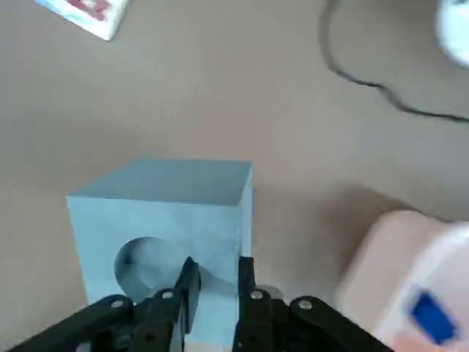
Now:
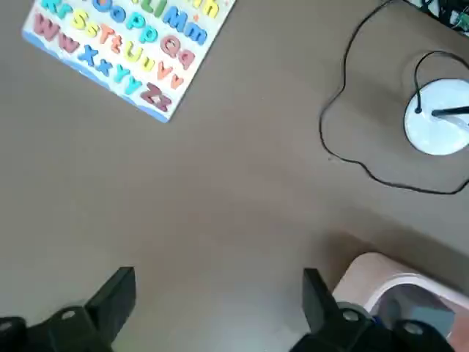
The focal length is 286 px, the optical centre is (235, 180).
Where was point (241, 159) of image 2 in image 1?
[216, 87]
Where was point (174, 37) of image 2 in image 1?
out of view
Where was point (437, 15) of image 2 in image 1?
out of view
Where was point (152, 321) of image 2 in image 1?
hidden
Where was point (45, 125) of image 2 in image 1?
out of view
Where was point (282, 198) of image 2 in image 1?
[276, 141]
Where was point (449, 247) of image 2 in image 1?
out of view
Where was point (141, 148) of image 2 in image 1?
[74, 78]
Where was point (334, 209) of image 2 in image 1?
[347, 153]
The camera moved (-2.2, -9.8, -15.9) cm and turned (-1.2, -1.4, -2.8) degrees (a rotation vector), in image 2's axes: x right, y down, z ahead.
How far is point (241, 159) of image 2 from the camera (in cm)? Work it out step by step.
Same point in image 1: (216, 87)
Lens distortion: small
Corrected for the turn = (216, 87) rotated by (1.2, 1.4, 2.8) degrees = (228, 80)
Parallax in y = 80 − 159 = -79 px
Pixels from centre = 80 − 180 = -100 px
Depth = (focal length × move down − pixels from centre × move ahead) ÷ parallax = (286 × (-9.8) − (-100) × (-15.9)) ÷ (-79) = (-2802.8 − 1590) ÷ (-79) = -4392.8 ÷ (-79) = 55.6 cm
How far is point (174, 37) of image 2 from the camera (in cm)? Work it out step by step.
Same point in image 1: out of view, so can't triangulate
Estimated depth ≈ 50.8 cm
